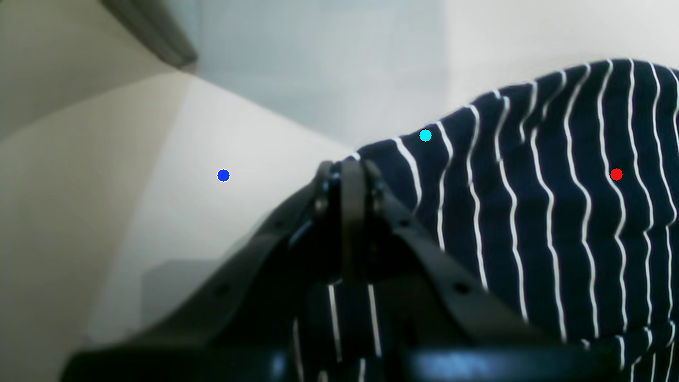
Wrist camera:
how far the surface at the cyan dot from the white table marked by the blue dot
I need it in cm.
Approximately 12.4cm.
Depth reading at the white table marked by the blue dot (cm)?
Approximately 17.8cm.
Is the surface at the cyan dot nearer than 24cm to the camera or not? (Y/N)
Y.
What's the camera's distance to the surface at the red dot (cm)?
Approximately 18.9cm.
